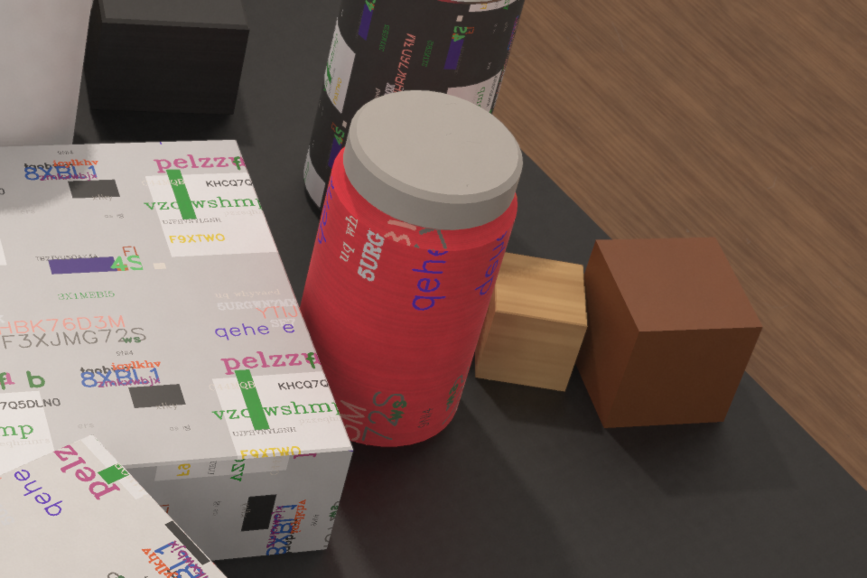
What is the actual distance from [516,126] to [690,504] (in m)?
1.38

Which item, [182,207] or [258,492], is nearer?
[258,492]

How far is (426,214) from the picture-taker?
725 mm

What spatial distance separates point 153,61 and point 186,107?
0.03 meters

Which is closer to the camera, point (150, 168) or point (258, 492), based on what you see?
point (258, 492)

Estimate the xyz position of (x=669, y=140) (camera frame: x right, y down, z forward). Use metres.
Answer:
(0.230, -0.145, 2.208)

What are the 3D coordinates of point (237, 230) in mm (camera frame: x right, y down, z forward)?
(-68, -20, 793)

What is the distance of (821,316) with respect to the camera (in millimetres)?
2054

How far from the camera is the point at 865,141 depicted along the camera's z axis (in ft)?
7.47

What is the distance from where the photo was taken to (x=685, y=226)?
2.11 meters

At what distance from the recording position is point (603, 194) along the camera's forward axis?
212.1 cm

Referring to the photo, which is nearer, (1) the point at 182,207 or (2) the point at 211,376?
(2) the point at 211,376

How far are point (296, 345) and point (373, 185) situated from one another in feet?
0.21

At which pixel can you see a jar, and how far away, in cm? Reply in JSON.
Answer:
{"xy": [409, 260], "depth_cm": 73.5}

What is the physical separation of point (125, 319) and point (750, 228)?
144.0 cm

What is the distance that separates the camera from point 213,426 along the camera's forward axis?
0.72 meters

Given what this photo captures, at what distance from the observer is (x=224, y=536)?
736mm

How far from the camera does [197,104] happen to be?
0.91 metres
